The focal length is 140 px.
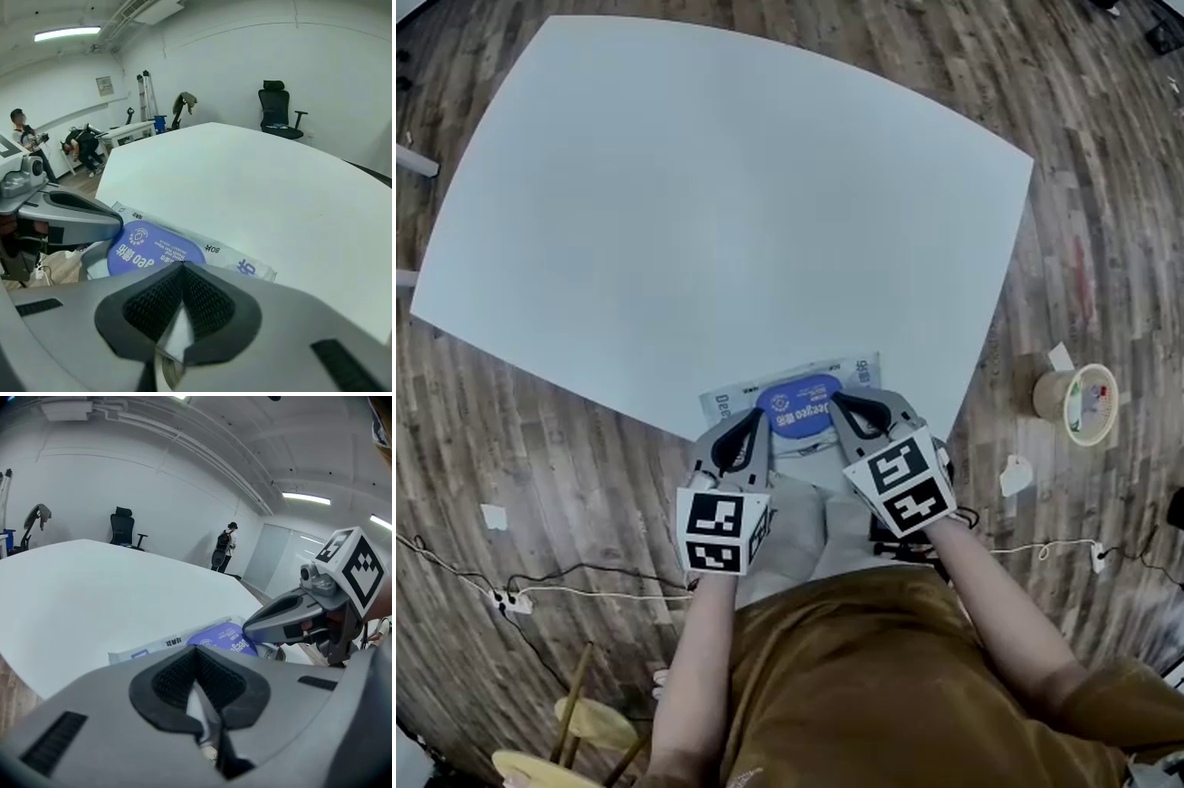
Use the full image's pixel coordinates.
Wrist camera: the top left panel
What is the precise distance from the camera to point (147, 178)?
0.997 feet

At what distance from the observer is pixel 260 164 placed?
11.92 inches

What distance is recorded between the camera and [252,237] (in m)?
0.160

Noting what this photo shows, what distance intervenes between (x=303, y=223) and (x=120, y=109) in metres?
4.562

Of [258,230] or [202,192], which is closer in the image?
[258,230]

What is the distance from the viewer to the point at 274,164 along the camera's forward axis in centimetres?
29.8

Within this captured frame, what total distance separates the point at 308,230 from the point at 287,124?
2.449m

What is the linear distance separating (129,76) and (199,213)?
176.07 inches

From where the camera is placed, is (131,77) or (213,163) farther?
(131,77)

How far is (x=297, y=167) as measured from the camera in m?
0.278

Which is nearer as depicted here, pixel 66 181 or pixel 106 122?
pixel 66 181

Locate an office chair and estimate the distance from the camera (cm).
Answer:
[281, 108], 171.4 cm

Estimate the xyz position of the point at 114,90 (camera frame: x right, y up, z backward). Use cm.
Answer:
(-219.4, 293.7, -279.1)

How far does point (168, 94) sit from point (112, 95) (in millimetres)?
1720

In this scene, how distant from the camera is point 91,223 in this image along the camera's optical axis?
0.349 feet

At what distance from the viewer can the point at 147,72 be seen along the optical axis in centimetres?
241.1

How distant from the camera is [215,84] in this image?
6.886 ft

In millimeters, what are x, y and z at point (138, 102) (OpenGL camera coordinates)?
(-1554, 2574, -3100)
